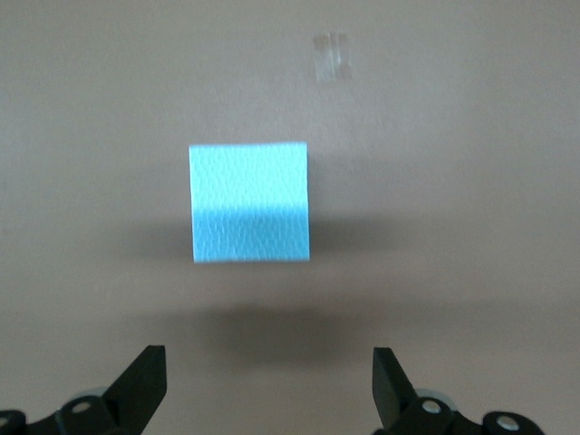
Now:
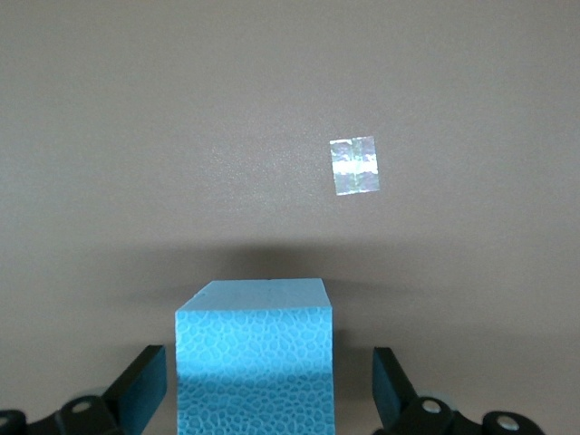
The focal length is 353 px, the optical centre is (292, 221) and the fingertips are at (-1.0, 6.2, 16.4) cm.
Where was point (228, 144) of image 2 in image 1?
[223, 37]
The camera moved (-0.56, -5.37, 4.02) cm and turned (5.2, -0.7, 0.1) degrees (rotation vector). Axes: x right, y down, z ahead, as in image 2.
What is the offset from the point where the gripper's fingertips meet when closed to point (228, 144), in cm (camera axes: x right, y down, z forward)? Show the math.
In image 1: (223, 37)
Lens distortion: small
Corrected for the turn = (223, 37) rotated by (-5.2, 0.7, -0.1) degrees = (230, 76)
Shift in y = 76 - 144 = -68 px
Pixels from centre = 76 - 221 = -145 px
Depth = (focal length * move down - pixels from centre * move ahead) / shift = (353 * (-5.37) - (-145) * 4.02) / (-68) = (-1895.61 - (-582.9)) / (-68) = -1312.71 / (-68) = 19.3 cm
Right of the camera = (x - centre x) * depth / focal length = (228 - 292) * 19.3 / 353 = -3.5 cm
Down from the camera = (y - centre y) * depth / focal length = (144 - 221) * 19.3 / 353 = -4.2 cm
Offset = (right, down, depth) - fingertips = (-3.5, -4.2, 19.3) - (-1.0, 6.2, 16.4) = (-2.5, -10.4, 2.9) cm
Would closing now pinch that exact spot? no
